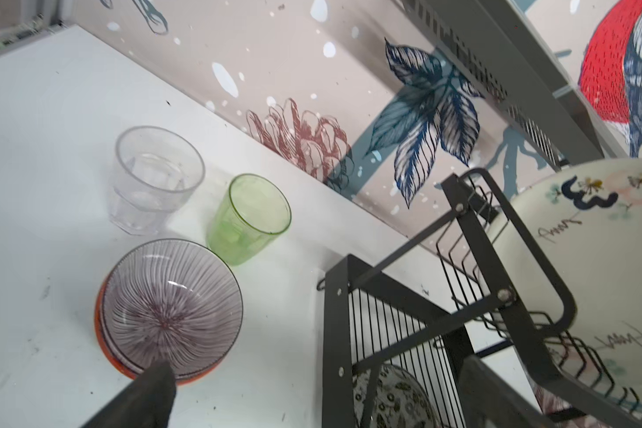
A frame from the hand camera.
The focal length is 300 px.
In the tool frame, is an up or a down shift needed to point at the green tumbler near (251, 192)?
It's down in the gripper's frame.

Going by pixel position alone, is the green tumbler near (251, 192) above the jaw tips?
Yes.

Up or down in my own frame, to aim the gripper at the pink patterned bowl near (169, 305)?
Go down.

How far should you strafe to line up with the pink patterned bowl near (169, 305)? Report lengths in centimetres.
13.8 centimetres left or so.

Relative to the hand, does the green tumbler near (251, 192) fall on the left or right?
left

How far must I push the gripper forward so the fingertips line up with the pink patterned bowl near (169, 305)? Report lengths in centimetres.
15.4 centimetres or so.

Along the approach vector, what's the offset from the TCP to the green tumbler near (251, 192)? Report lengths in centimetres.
Roughly 29.1 centimetres.

